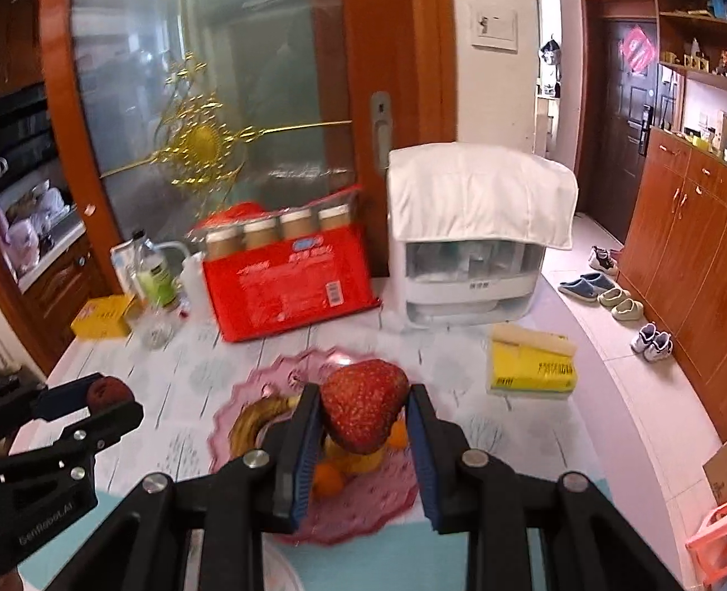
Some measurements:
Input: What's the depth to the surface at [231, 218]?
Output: roughly 553 millimetres
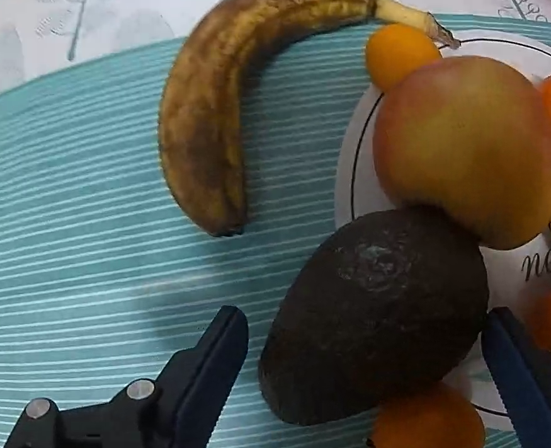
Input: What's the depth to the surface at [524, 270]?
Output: roughly 141 millimetres
